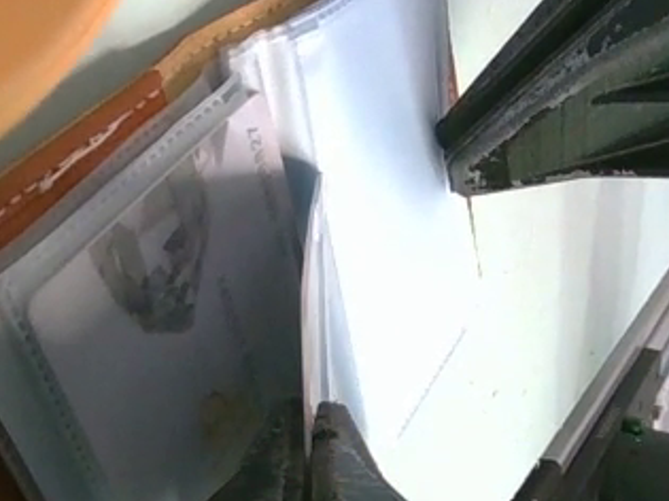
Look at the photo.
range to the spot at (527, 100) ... 181 millimeters
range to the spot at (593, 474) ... 397 millimeters
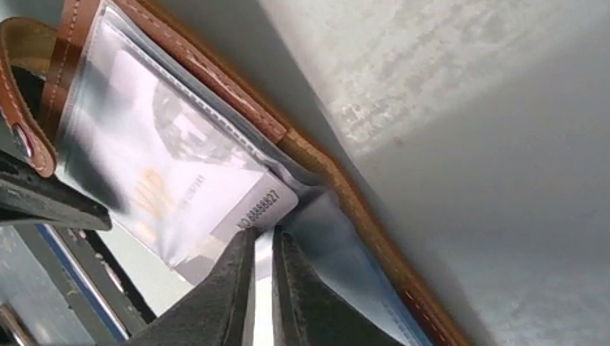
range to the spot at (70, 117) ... 164 millimeters
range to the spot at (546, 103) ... 88 millimeters
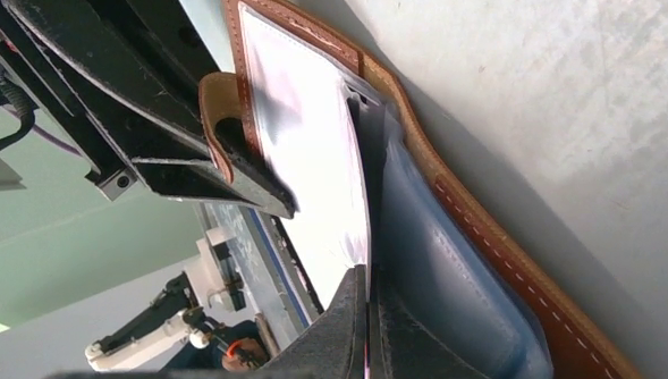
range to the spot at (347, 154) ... 146 millimeters
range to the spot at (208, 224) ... 959 millimeters
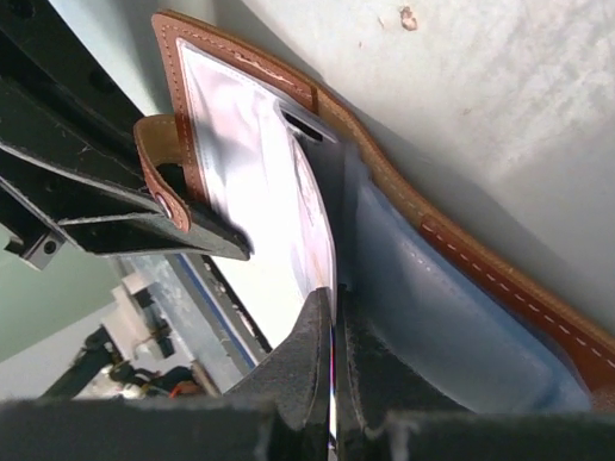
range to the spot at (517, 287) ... 93 millimeters
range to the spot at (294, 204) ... 152 millimeters
